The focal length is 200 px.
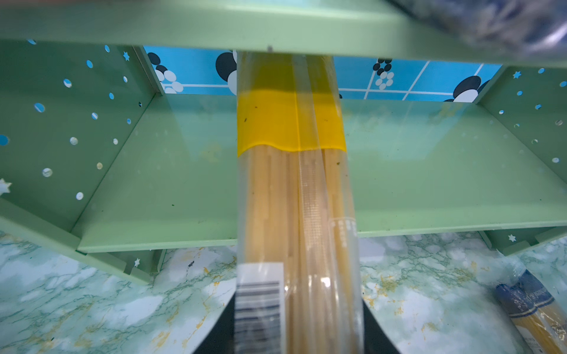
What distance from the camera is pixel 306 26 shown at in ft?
0.19

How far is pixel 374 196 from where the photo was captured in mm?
200

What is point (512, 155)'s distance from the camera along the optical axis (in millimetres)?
256

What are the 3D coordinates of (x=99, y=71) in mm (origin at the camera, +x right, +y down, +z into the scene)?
(-184, -80, 185)

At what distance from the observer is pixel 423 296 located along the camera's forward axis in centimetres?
26.2

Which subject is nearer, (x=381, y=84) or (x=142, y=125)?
(x=142, y=125)

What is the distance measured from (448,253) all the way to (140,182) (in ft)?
1.34

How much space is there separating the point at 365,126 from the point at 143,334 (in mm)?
343

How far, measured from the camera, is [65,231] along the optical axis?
142 mm

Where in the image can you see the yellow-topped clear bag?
(291,189)

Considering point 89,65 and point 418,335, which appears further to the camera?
point 418,335

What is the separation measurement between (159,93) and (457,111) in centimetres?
43.8

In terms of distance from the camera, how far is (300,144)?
82 mm

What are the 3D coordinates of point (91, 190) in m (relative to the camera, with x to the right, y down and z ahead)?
(-0.180, 0.022, 0.174)

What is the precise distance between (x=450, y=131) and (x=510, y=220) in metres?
0.12

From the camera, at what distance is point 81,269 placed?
248 millimetres

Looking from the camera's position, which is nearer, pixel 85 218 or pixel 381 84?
pixel 85 218

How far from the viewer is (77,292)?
23.5 cm
